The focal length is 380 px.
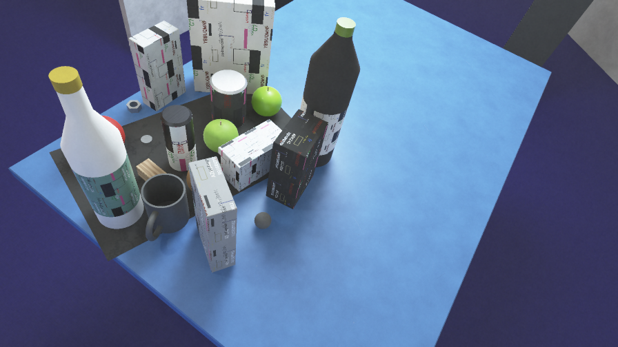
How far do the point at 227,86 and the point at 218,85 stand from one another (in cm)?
1.6

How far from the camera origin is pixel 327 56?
61.8 centimetres

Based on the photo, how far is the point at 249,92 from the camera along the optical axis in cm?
90.8

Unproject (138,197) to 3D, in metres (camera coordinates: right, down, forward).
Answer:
(-0.290, 0.042, 0.652)

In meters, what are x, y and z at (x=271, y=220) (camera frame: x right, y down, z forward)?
(-0.069, 0.086, 0.698)

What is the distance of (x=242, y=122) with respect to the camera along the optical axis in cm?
83.8

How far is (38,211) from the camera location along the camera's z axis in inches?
56.41

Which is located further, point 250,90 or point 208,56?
point 250,90

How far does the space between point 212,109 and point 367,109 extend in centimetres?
37.8

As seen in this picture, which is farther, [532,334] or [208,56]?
[532,334]

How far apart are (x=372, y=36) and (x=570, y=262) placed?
137.2cm

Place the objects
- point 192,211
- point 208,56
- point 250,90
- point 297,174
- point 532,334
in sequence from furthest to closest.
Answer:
1. point 532,334
2. point 250,90
3. point 208,56
4. point 192,211
5. point 297,174

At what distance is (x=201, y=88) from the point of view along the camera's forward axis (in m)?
0.883

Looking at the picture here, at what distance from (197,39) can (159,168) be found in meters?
0.278

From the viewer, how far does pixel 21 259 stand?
1.319 meters

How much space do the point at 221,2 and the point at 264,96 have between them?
0.203 metres

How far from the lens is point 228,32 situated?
77.5cm

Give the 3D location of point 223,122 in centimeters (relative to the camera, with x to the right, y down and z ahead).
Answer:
(-16.9, -10.2, 76.1)

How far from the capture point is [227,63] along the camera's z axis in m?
0.836

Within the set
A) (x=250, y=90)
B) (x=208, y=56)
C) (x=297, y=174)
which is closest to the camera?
(x=297, y=174)

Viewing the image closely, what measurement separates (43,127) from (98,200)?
1385 millimetres

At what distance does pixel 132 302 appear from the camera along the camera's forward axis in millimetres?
1296

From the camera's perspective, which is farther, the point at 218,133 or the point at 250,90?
the point at 250,90
